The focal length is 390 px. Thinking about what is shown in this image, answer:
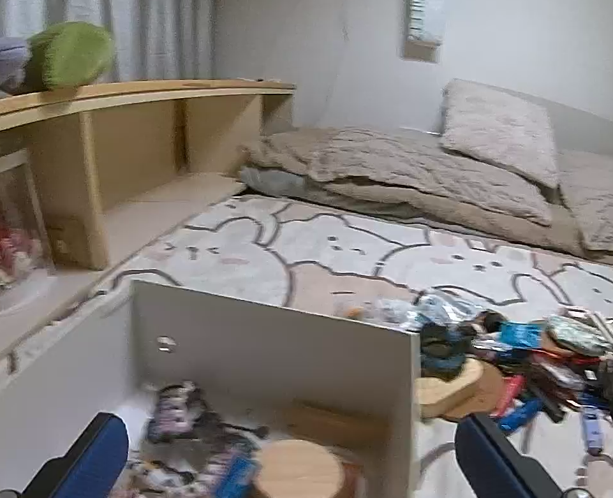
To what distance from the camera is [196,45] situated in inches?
48.12

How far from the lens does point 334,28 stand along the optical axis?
1254 millimetres

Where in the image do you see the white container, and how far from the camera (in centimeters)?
(286, 345), 32.5 centimeters

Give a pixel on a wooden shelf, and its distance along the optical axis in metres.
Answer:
(50, 113), 0.396 metres

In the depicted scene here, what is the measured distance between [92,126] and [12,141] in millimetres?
387

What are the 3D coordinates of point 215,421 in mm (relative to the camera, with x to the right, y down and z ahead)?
(-70, 132, 276)

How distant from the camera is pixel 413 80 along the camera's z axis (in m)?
1.257

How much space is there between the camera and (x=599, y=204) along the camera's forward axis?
2.950 feet

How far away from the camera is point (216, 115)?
1.117 m

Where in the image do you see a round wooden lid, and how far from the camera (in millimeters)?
(298, 479), 244 millimeters

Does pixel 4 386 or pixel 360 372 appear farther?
pixel 360 372

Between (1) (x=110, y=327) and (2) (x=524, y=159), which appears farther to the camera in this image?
(2) (x=524, y=159)

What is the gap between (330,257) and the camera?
73.2 cm

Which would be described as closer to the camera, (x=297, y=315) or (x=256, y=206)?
(x=297, y=315)

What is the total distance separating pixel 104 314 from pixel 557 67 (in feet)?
4.929

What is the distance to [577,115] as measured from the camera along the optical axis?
3.666 ft

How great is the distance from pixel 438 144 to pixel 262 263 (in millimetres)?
728

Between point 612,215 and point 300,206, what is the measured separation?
885mm

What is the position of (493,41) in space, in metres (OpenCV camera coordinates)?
(0.646, -0.745, 1.118)

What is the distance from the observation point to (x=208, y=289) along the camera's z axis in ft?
1.888
